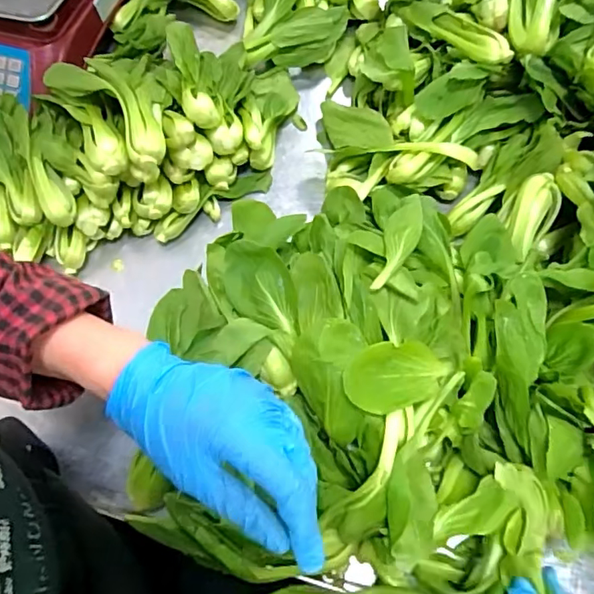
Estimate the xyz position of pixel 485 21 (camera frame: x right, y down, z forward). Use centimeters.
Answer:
(22.6, -32.9, 57.7)

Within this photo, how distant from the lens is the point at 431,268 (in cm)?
51.0

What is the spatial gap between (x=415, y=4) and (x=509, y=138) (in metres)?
0.217

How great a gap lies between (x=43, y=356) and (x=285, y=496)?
6.82 inches

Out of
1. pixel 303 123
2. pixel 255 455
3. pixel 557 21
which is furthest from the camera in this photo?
pixel 303 123

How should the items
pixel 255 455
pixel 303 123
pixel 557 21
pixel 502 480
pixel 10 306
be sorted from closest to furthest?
pixel 255 455, pixel 10 306, pixel 502 480, pixel 557 21, pixel 303 123

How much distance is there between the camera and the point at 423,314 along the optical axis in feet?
1.517

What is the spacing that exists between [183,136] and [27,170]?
18.3 cm

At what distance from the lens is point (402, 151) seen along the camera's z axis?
574 mm

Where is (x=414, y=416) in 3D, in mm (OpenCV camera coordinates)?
(97, 95, 453)

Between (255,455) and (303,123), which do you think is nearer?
(255,455)

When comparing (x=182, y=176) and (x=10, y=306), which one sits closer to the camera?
(x=10, y=306)

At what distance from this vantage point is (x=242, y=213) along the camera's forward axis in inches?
20.43

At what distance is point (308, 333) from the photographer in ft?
1.439

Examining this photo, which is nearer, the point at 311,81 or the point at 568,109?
the point at 568,109

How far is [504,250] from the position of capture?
486 millimetres

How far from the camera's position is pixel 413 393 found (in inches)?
17.37

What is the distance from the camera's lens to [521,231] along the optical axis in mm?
538

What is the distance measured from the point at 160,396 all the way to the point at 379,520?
0.209 meters

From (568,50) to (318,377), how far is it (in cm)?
43.0

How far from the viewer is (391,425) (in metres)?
0.423

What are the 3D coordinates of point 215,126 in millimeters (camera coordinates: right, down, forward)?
(-95, -199, 572)

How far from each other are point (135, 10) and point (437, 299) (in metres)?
0.619
